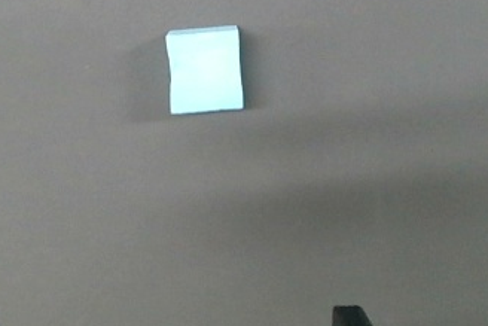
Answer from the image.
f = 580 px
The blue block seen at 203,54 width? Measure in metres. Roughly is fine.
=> About 0.05 metres
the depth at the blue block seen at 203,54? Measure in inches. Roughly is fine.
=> About 18 inches
